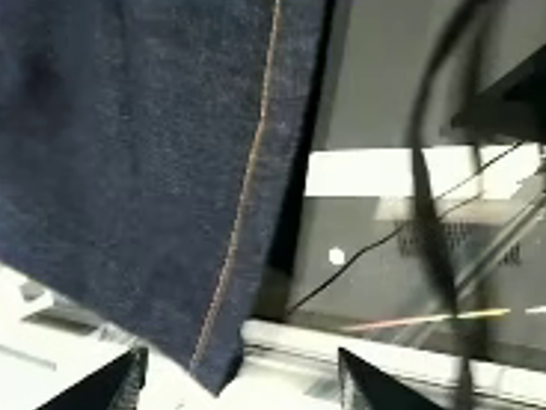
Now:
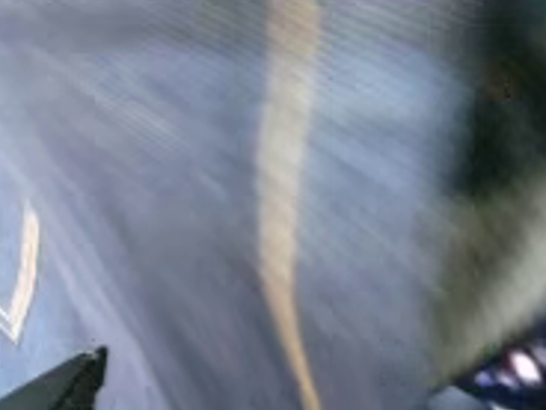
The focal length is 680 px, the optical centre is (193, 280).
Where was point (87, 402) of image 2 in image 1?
on the gripper
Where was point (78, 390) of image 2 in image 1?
on the gripper
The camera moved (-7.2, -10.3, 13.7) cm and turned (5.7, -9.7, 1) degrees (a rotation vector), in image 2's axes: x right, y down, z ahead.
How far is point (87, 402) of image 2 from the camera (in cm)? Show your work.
Same point in image 1: it moves with the camera, so can't triangulate
Estimated depth: about 15.7 cm
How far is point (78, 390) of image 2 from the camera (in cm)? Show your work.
Same point in image 1: it moves with the camera, so can't triangulate
Estimated depth: about 14.9 cm
